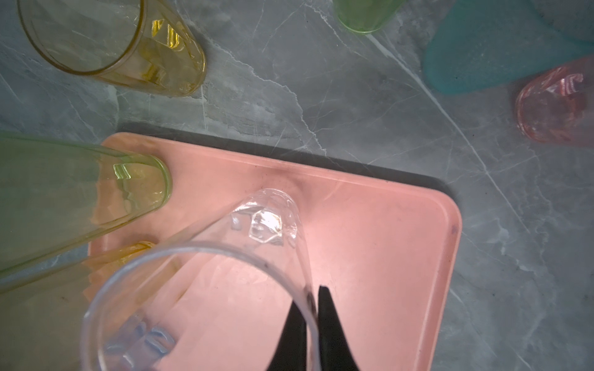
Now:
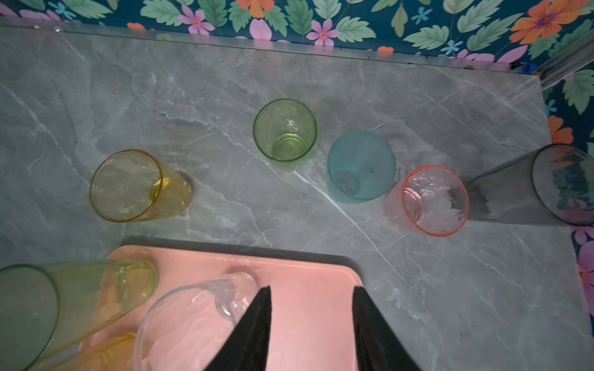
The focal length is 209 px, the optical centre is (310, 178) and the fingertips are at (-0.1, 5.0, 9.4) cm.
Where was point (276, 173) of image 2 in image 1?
[338, 37]
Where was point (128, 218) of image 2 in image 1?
[95, 68]
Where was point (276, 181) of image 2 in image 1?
[337, 49]
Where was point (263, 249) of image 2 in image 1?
[314, 156]
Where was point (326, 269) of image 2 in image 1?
[407, 192]
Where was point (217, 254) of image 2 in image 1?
[248, 156]
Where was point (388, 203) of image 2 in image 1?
[523, 103]
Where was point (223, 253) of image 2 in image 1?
[256, 156]
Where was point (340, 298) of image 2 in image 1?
[421, 233]
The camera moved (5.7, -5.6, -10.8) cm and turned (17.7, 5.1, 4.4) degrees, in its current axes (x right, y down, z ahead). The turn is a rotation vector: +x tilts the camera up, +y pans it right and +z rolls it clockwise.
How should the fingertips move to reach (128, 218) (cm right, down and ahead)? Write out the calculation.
In image 1: (95, 68)
Lens distortion: small, but non-square pixels can throw off triangulation
Depth ≈ 24.8 cm
Right of the camera ≈ -21.7 cm
Down from the camera ≈ 4.4 cm
From the fingertips = (right, down, depth) - fingertips = (-21.7, 4.4, 24.8) - (-0.1, 5.0, 9.4) = (-21.6, -0.6, 15.4) cm
Would the fingertips close on that exact spot? no
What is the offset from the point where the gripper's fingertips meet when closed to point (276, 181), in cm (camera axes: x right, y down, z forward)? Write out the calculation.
In image 1: (337, 49)
Lens distortion: small, but non-square pixels can throw off triangulation
Depth ≈ 34.9 cm
Right of the camera ≈ -5.7 cm
Down from the camera ≈ 0.3 cm
From the fingertips = (right, down, depth) - fingertips = (-5.7, 0.3, 34.9) - (-0.1, 5.0, 9.4) = (-5.6, -4.7, 25.5) cm
Would the fingertips close on that exact spot? no
